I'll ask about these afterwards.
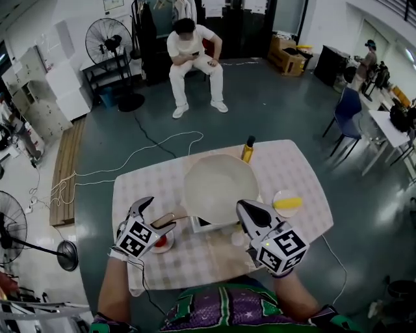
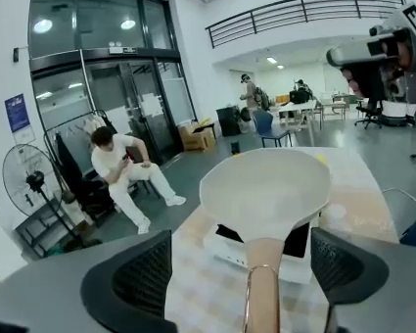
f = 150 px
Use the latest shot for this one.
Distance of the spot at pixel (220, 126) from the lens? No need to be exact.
4.8m
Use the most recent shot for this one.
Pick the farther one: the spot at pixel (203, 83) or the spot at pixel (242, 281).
the spot at pixel (203, 83)
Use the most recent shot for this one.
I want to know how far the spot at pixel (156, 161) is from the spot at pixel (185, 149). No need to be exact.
0.9m
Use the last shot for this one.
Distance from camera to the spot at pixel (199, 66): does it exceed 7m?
no
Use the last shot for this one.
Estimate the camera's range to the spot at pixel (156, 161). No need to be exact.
3.9m
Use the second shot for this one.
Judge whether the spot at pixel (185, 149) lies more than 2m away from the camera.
yes
